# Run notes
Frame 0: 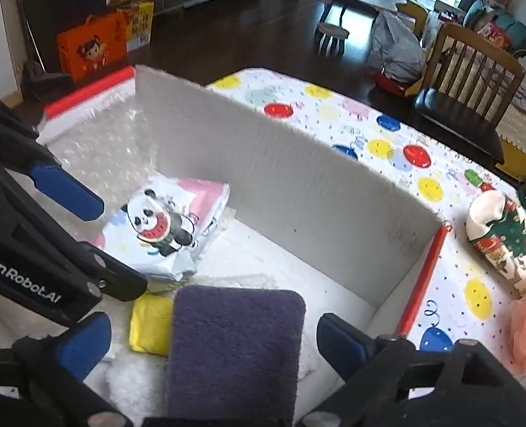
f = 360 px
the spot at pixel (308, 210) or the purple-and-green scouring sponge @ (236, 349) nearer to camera The purple-and-green scouring sponge @ (236, 349)
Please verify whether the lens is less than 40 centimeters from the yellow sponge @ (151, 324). Yep
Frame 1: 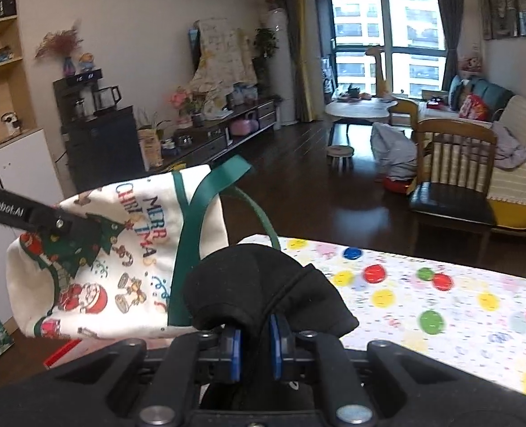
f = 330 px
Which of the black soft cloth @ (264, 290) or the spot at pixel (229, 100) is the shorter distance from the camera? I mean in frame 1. The black soft cloth @ (264, 290)
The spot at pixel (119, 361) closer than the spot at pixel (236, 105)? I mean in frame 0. Yep
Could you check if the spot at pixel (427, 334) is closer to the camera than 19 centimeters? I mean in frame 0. Nope
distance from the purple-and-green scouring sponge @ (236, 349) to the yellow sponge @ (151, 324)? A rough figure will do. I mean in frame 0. 6 centimeters
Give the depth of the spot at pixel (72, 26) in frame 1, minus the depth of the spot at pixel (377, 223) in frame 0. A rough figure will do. 162 centimeters
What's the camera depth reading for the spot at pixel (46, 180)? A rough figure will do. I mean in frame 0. 17 centimeters
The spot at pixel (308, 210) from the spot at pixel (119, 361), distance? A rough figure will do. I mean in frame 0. 17 centimeters
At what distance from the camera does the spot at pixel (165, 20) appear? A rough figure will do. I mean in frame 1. 271 centimeters
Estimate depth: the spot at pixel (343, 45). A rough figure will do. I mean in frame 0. 273 centimeters
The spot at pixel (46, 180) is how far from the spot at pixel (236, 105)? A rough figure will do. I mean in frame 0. 14 centimeters
